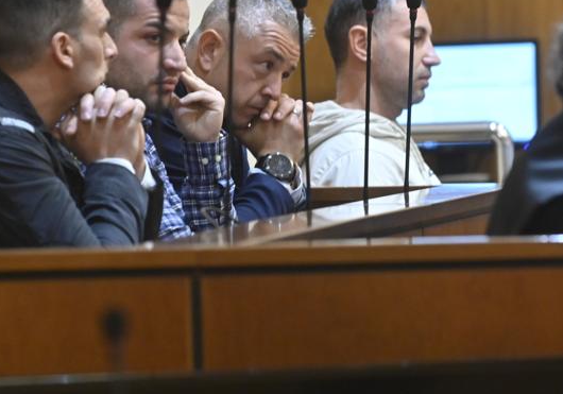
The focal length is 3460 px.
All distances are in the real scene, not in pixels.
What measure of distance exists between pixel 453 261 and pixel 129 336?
417 mm

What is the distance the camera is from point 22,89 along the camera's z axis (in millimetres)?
6607

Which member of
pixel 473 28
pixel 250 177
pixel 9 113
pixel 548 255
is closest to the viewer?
pixel 548 255

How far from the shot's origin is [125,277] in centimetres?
432

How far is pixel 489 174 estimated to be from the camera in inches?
544

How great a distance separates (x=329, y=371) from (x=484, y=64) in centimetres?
1068

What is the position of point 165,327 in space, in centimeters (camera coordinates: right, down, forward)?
(-14, 16, 431)

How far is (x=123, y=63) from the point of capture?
315 inches

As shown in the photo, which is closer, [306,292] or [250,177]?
[306,292]

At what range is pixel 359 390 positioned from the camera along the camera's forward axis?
3.77 metres

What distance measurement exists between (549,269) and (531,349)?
0.33 feet

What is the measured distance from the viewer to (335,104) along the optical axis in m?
8.87

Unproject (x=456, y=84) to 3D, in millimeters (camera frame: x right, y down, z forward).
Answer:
(718, -463, 14233)

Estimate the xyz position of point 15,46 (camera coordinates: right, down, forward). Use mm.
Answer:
(-509, -288, 6612)

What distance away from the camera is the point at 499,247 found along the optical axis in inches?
166

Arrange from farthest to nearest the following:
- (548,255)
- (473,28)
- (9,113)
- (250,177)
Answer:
(473,28) > (250,177) > (9,113) > (548,255)

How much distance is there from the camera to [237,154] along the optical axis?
8.53 meters

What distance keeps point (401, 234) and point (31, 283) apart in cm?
180

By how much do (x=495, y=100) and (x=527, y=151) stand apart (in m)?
9.21

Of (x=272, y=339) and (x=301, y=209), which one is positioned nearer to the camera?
(x=272, y=339)

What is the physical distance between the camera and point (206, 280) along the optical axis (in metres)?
4.33

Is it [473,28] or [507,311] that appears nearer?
[507,311]

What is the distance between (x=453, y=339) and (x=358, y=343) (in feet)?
0.39
